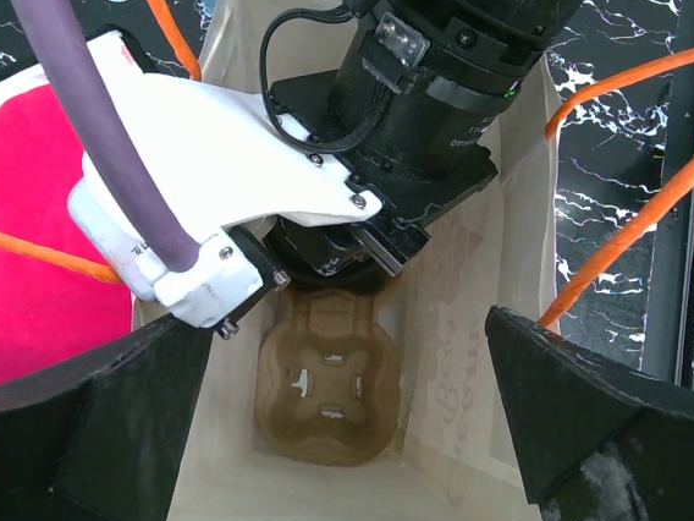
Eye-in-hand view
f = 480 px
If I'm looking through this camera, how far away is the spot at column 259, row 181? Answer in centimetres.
Depth: 13 cm.

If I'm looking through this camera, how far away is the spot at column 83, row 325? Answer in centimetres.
Depth: 35 cm.

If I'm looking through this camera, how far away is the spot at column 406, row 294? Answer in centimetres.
Depth: 37 cm.

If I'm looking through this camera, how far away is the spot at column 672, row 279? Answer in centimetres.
Depth: 42 cm.

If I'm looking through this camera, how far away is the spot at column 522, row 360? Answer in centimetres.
Depth: 12 cm.

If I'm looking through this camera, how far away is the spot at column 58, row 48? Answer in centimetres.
Depth: 8 cm.

